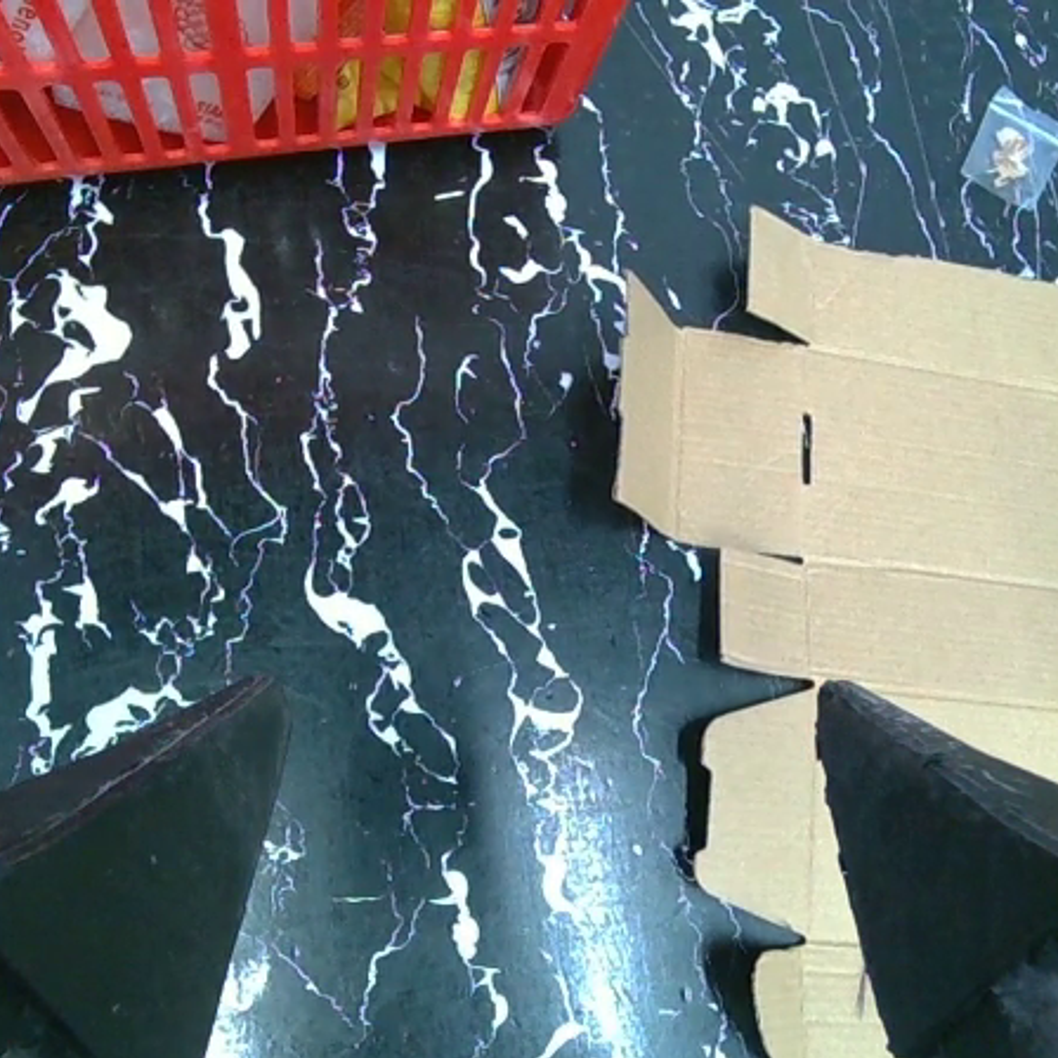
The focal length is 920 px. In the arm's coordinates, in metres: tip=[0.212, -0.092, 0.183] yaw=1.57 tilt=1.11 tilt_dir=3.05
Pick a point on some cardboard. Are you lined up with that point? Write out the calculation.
Cardboard: at (967, 508)
Where the gripper would land if it went straight down: (460, 750)
Gap right in the picture ≈ 0.203 m
Gap up in the picture ≈ 0.100 m
Picture right, in the arm's axes = (cos(yaw), sin(yaw)) = (cos(1.57), sin(1.57)) = (0.001, 1.000)
Picture up, in the arm's axes = (-sin(yaw), cos(yaw)) = (-1.000, 0.001)
Move = gap right × picture right + gap up × picture up = 0.203 × (0.001, 1.000) + 0.100 × (-1.000, 0.001) = (-0.100, 0.203) m
Target = tip + move = (0.212, -0.092) + (-0.100, 0.203) = (0.112, 0.111) m
Distance to move = √((-0.100)² + 0.203²) = 0.226 m
Lined up (within 0.02 m)? 0.226 ≥ 0.02, so no
